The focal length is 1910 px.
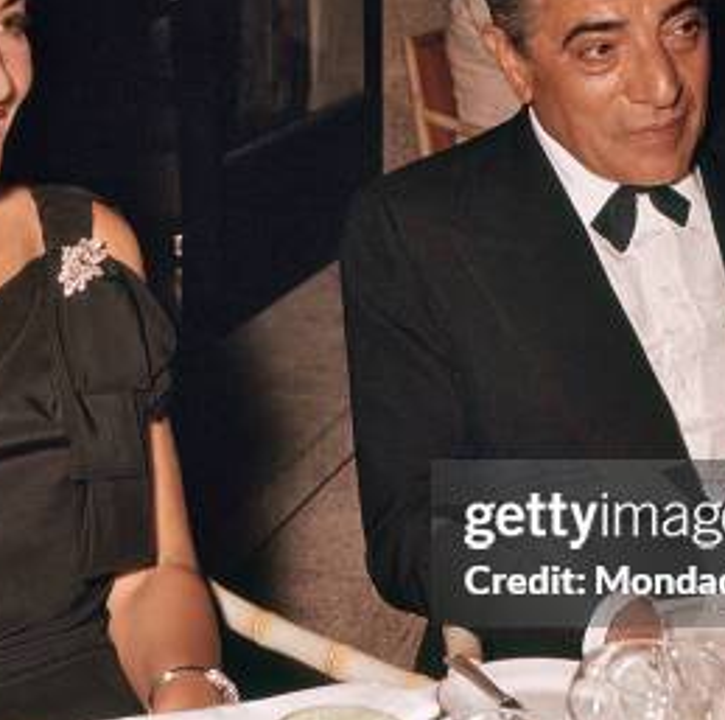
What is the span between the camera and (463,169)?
234cm

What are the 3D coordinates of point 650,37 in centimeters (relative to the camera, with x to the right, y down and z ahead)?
(33, -37, 217)

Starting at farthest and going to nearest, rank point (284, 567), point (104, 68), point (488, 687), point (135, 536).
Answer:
point (104, 68), point (284, 567), point (135, 536), point (488, 687)

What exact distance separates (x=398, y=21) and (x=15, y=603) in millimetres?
4277

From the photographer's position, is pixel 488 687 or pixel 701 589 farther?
pixel 701 589

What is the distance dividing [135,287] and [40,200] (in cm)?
16

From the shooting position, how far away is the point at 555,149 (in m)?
2.32

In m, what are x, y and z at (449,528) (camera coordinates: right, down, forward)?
(0.10, 0.20, 2.27)

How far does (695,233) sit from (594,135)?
0.67ft

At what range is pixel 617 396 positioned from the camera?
7.50ft

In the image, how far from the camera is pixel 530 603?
7.62 ft

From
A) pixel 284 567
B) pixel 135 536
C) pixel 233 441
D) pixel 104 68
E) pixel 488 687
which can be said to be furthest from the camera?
pixel 104 68

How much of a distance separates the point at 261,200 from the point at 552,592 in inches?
135

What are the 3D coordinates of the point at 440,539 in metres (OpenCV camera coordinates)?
(0.09, 0.21, 2.26)

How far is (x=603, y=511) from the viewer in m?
2.28

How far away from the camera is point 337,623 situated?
3.81m

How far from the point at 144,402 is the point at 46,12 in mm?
5524

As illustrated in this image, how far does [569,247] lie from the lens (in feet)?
7.55

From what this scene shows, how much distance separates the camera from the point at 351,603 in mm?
3878

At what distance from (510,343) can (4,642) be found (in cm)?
69

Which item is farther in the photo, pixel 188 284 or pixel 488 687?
pixel 188 284

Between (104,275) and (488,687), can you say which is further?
(104,275)

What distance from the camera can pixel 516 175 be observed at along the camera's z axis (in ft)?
7.59
